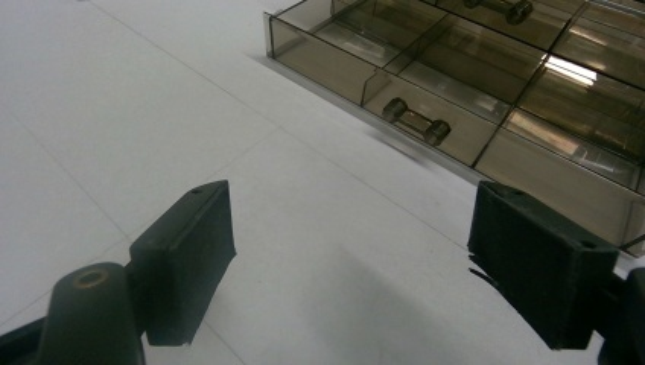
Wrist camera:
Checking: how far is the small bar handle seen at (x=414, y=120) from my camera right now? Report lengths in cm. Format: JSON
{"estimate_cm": 17.5}
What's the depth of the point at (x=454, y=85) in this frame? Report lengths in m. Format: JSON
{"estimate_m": 0.222}
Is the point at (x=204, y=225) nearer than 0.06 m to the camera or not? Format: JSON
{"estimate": false}
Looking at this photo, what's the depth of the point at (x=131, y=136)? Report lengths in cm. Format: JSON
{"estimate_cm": 17.8}
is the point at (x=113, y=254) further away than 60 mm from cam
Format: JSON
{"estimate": true}
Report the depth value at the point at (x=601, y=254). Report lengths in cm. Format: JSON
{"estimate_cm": 6.2}
